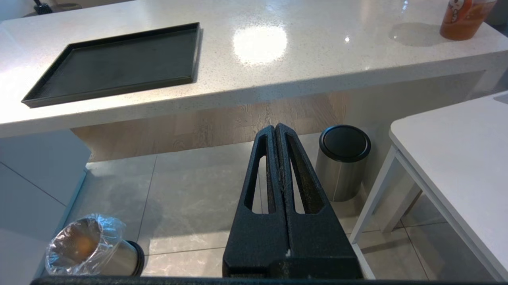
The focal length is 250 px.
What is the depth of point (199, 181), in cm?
134.9
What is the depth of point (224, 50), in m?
0.572
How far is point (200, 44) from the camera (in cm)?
60.7
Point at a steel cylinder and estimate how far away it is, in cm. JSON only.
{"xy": [343, 162], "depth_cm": 97.9}
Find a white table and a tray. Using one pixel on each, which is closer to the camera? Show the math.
White table: pixel (456, 158), depth ≈ 43.4 cm
Tray: pixel (51, 92), depth ≈ 54.3 cm
Depths: 43.4 < 54.3
Closer: white table
